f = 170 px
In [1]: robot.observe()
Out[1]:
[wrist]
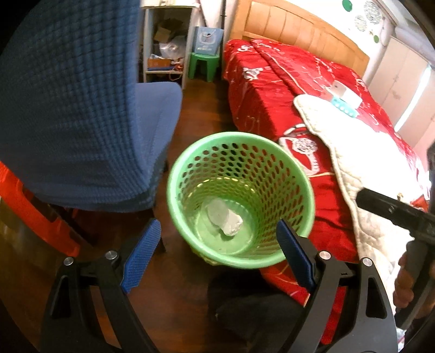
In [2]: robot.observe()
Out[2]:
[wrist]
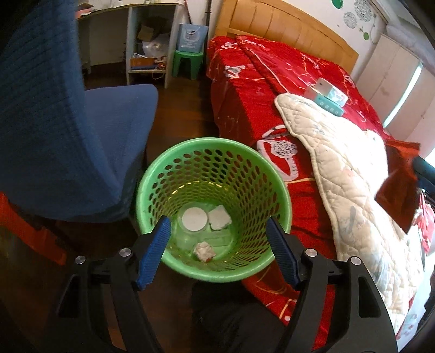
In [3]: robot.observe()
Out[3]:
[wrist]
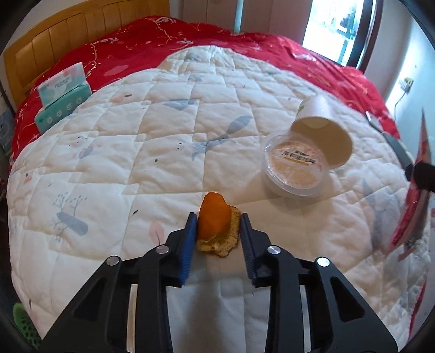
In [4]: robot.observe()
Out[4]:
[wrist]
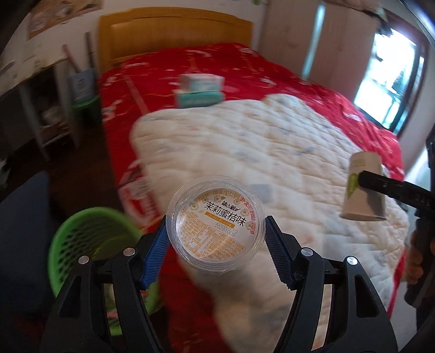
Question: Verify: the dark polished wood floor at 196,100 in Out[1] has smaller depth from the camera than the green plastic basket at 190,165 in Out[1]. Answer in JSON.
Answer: {"result": false}

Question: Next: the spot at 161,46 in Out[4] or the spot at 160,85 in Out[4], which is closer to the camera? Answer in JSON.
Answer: {"result": "spot at 160,85 in Out[4]"}

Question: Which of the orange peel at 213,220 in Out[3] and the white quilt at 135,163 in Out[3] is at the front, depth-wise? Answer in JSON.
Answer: {"result": "orange peel"}

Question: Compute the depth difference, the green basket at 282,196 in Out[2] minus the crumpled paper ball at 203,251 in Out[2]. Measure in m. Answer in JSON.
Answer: {"result_m": -0.107}

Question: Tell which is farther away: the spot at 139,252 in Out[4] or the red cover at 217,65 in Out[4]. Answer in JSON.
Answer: {"result": "red cover at 217,65 in Out[4]"}

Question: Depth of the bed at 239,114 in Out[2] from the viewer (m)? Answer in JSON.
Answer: {"result_m": 0.526}

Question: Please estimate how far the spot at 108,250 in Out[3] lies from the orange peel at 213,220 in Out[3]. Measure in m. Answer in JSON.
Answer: {"result_m": 0.088}

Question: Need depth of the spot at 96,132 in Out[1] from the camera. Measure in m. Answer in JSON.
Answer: {"result_m": 0.129}

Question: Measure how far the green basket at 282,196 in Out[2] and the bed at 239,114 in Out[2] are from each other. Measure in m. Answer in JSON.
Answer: {"result_m": 0.334}

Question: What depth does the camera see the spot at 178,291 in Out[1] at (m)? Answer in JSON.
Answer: {"result_m": 0.523}

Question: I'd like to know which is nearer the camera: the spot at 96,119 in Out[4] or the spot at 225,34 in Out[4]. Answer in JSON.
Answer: {"result": "spot at 96,119 in Out[4]"}

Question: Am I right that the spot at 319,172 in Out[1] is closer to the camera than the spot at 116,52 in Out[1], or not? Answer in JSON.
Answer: {"result": false}

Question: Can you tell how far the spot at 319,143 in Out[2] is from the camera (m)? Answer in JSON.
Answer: {"result_m": 0.313}

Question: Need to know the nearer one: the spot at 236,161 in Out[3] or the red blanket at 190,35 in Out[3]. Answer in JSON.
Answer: {"result": "spot at 236,161 in Out[3]"}

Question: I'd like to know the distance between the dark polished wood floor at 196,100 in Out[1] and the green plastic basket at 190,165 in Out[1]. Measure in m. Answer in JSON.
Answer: {"result_m": 1.063}

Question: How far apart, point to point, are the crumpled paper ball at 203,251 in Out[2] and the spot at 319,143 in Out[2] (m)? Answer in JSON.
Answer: {"result_m": 0.382}

